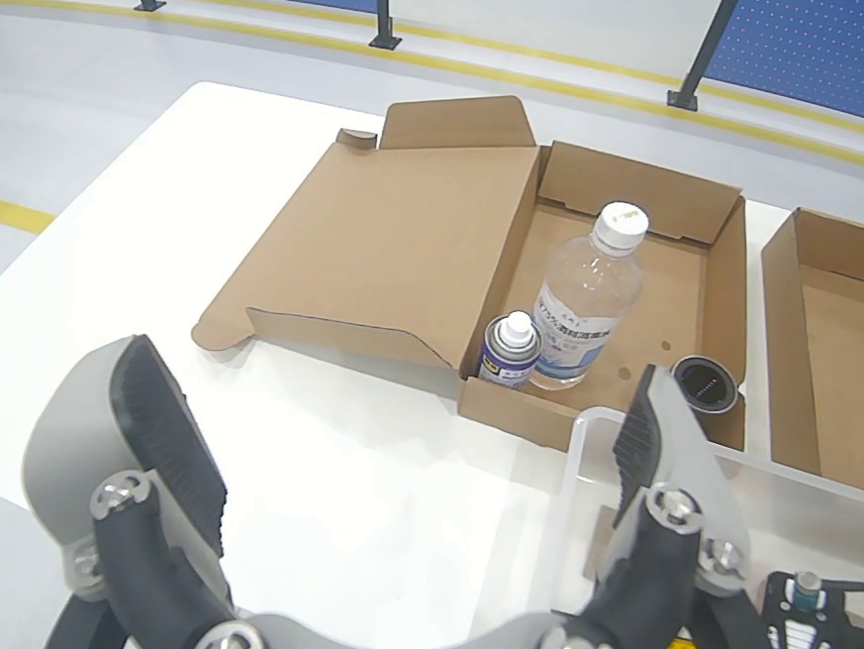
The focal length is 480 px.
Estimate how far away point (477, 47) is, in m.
2.322
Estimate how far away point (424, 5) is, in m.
2.236
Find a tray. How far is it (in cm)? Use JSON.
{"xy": [834, 527], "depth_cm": 32.5}
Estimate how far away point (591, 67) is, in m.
2.208
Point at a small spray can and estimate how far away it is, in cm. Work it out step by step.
Position in the image: (511, 351)
Edges: (482, 338), (536, 356)
Apparent size = sqrt((536 - 482)**2 + (356 - 338)**2) = 57 px
Real size ~ 4.1 cm
Depth = focal length * real size / apparent size = 480 * 4.1 / 57 = 34.5 cm
